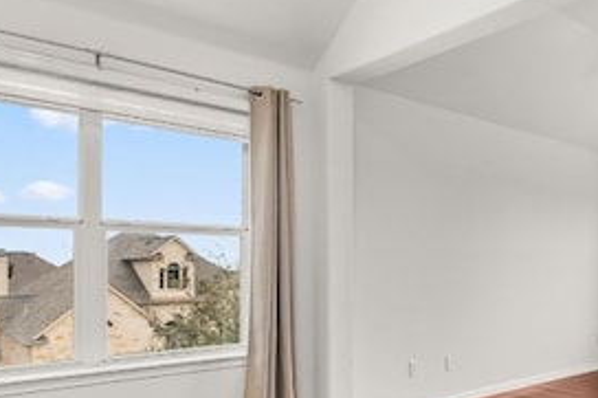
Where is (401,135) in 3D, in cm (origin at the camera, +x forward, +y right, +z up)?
(495, 87, 51)

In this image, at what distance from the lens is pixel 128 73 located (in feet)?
12.2

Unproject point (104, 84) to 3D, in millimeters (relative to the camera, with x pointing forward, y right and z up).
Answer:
(3652, -1001, 589)

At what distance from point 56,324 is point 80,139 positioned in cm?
103

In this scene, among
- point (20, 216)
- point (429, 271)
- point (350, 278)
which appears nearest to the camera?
point (20, 216)

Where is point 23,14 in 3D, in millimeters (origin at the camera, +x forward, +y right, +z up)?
(3469, -1305, 879)

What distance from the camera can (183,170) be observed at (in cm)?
404

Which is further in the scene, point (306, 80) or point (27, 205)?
point (306, 80)

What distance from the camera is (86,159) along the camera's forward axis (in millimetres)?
3702

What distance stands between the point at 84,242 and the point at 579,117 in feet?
15.3

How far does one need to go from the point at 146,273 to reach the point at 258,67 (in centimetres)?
150

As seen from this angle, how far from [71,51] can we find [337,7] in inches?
60.5

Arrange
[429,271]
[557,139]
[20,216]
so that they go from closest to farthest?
1. [20,216]
2. [429,271]
3. [557,139]

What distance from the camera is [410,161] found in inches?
196

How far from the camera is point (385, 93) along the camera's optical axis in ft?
16.1

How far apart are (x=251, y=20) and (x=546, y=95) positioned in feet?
9.51

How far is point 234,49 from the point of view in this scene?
4.06m

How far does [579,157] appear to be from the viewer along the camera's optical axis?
637 cm

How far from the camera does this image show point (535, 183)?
5.91m

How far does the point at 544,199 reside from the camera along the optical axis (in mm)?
5974

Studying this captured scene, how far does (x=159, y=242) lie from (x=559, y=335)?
436 cm

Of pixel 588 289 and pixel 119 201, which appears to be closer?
pixel 119 201

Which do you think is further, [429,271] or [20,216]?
[429,271]
